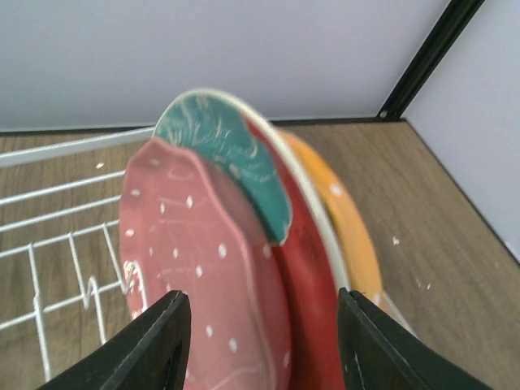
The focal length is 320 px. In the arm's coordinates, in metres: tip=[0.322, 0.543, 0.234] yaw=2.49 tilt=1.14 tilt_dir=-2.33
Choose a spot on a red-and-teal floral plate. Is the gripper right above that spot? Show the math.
Red-and-teal floral plate: at (281, 202)
Where the gripper would land: (239, 342)
Offset right in the image ≈ 0.012 m
Offset up in the image ≈ 0.055 m
Image right, in the arm's axes = (cos(yaw), sin(yaw)) = (cos(2.49), sin(2.49)) = (-0.795, 0.606)
Image up, in the arm's axes = (-sin(yaw), cos(yaw)) = (-0.606, -0.795)
Move = offset right × image right + offset up × image up = 0.012 × (-0.795, 0.606) + 0.055 × (-0.606, -0.795) = (-0.043, -0.036) m
Goal = tip + move = (0.322, 0.543) + (-0.043, -0.036) = (0.279, 0.507) m
Distance to move = √((-0.043)² + (-0.036)²) = 0.056 m
Lined up (within 0.02 m)? 0.056 ≥ 0.02, so no
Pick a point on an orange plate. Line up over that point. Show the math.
Orange plate: at (349, 223)
Where the gripper would land: (239, 342)
Offset right in the image ≈ 0.045 m
Offset up in the image ≈ 0.050 m
Image right, in the arm's axes = (cos(yaw), sin(yaw)) = (cos(2.49), sin(2.49)) = (-0.795, 0.606)
Image up, in the arm's axes = (-sin(yaw), cos(yaw)) = (-0.606, -0.795)
Move = offset right × image right + offset up × image up = 0.045 × (-0.795, 0.606) + 0.050 × (-0.606, -0.795) = (-0.066, -0.012) m
Goal = tip + move = (0.322, 0.543) + (-0.066, -0.012) = (0.256, 0.531) m
Distance to move = √((-0.066)² + (-0.012)²) = 0.067 m
Lined up already (within 0.02 m)? 0.067 ≥ 0.02, so no
